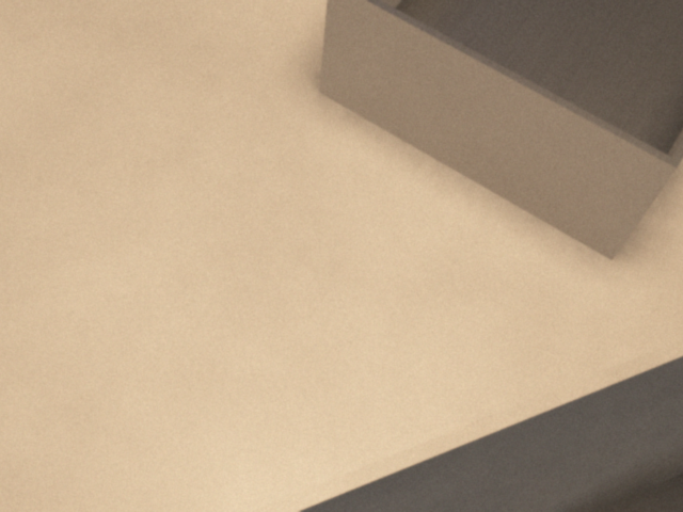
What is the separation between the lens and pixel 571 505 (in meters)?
0.464

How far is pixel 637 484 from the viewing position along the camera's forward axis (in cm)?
51.0

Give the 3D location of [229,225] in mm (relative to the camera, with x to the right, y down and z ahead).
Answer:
(-30, -8, 260)

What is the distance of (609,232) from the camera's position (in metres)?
0.255

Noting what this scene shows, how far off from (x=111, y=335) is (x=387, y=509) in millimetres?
92

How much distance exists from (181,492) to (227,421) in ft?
0.065

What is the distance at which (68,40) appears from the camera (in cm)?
28.5

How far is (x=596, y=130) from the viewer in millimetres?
229

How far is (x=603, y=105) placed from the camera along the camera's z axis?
0.284m

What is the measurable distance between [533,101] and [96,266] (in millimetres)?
118

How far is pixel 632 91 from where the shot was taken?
287 millimetres

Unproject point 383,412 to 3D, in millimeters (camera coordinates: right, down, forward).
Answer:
(10, 38, 239)

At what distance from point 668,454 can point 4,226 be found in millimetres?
319

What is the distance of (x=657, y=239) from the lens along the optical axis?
26.8 cm

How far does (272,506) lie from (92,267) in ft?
0.256

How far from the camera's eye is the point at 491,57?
28.9 cm

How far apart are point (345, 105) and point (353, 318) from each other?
0.219 ft

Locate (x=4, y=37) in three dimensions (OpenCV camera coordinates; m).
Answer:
(-0.100, -0.065, 0.284)
